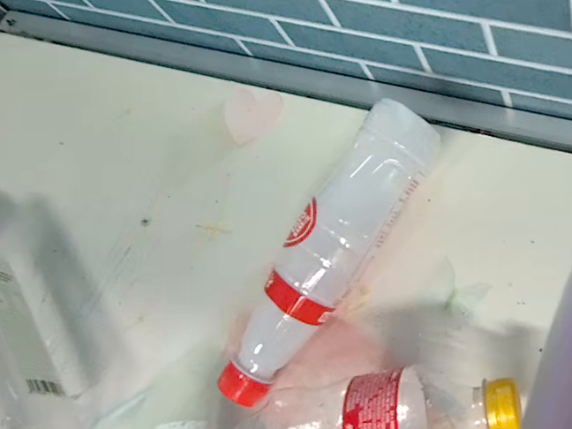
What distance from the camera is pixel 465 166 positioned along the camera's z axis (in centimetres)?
43.4

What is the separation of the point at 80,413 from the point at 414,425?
0.863 feet

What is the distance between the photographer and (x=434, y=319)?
16.12 inches

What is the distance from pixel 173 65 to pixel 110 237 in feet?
0.502

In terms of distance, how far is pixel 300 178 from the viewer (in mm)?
496

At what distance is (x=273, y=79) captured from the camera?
1.810 ft

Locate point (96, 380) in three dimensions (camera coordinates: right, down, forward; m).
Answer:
(-0.120, 0.107, 0.516)

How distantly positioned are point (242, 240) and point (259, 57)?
0.165m

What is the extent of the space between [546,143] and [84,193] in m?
0.383

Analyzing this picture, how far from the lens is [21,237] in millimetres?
597

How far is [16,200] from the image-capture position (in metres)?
0.614

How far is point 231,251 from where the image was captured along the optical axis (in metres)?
0.502

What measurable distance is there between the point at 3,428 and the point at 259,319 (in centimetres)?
16.6

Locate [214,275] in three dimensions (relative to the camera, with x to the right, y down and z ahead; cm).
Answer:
(-4.4, 4.1, 50.1)

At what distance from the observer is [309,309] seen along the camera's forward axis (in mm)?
414

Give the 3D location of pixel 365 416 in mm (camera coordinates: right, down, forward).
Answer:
(46, 103, 347)

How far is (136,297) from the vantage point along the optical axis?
1.726 ft
